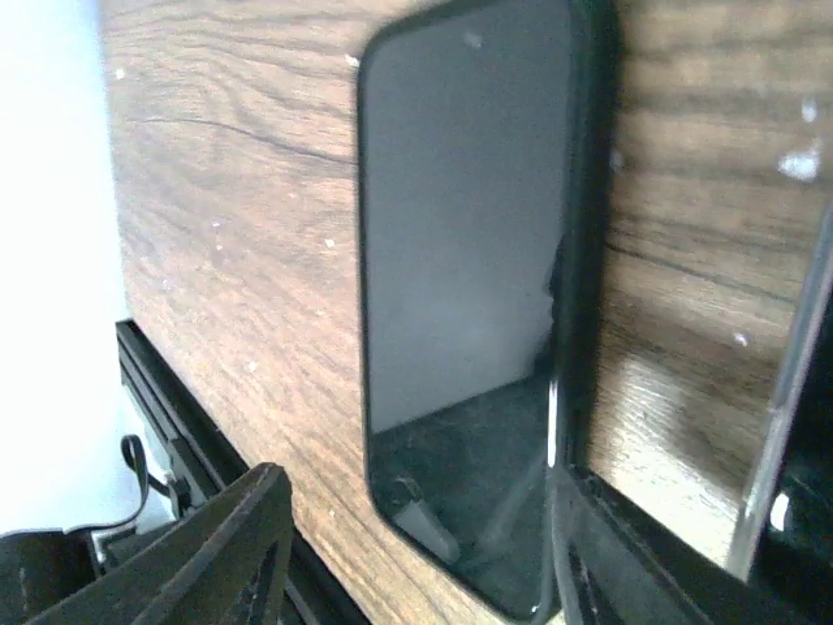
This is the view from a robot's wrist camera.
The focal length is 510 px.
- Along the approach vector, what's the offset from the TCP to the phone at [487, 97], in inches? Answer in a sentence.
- Along where the gripper points, the separation between its tips and the phone at [487, 97] is 1.9 inches.
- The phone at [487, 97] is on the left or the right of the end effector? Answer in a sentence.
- Relative to my fingers, the phone at [487, 97] is on my right.
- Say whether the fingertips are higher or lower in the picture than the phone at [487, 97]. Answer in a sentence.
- In the picture, the fingertips appear lower than the phone at [487, 97].
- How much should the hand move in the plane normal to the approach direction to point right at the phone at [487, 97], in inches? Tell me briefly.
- Move 0.5 inches to the right and 2.7 inches up.
